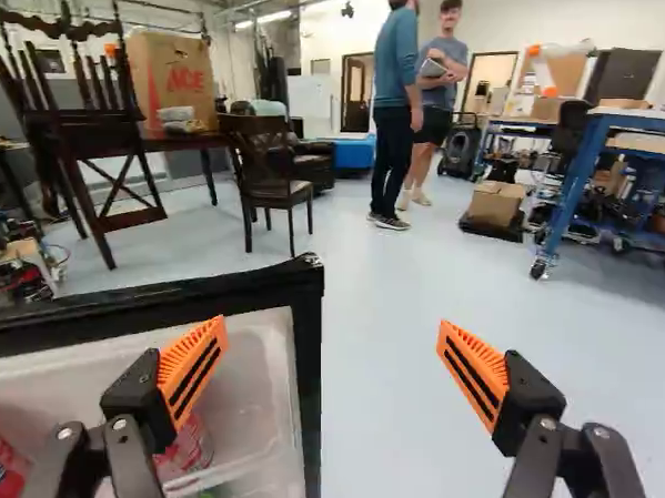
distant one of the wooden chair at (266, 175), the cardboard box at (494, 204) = cardboard box
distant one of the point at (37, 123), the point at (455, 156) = point at (455, 156)
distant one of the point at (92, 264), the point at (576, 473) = point at (92, 264)
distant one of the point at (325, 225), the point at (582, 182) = point at (325, 225)
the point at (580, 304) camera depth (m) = 1.5
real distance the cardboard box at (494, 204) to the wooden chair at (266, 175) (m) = 2.2
